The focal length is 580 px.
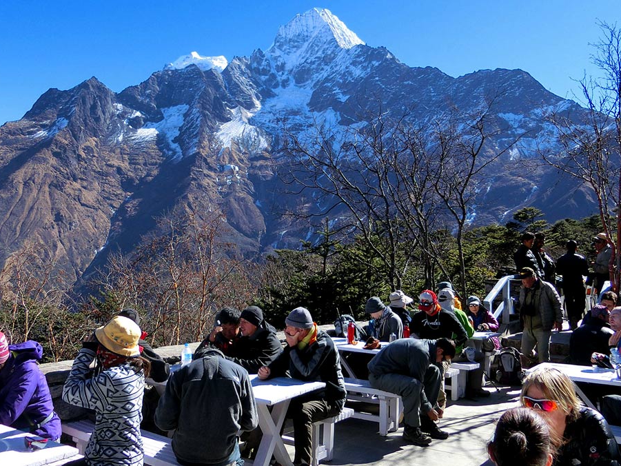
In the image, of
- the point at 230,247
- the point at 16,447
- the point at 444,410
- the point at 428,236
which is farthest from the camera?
the point at 230,247

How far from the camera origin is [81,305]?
21447 mm

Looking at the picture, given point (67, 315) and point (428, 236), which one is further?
point (67, 315)

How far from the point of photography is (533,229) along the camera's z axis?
2769cm

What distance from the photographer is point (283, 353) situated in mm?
4732

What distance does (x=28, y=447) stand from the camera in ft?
9.77

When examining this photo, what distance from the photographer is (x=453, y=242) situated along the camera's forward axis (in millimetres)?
18406

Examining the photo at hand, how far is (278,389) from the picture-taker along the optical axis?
4.30m

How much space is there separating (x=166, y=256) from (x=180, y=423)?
71.2 feet

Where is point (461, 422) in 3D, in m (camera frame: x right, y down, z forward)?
(1.52, 1.92, 5.89)

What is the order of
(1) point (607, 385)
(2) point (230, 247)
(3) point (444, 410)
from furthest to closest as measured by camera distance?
(2) point (230, 247) → (3) point (444, 410) → (1) point (607, 385)

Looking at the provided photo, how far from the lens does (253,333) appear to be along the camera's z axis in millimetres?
5066

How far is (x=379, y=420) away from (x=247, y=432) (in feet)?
4.43

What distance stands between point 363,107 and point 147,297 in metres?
13.6

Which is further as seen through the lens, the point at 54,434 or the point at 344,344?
the point at 344,344

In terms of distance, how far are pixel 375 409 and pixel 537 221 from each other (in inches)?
978

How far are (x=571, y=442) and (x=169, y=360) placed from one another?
13.0ft

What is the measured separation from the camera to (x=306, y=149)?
14140 mm

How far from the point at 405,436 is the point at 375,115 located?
10.7 metres

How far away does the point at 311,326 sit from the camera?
15.2 feet

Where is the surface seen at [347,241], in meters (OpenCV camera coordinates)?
(1.25, 0.29, 19.89)

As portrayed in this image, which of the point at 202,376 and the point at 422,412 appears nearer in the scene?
the point at 202,376

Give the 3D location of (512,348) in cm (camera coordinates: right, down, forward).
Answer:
(259, 148, 748)
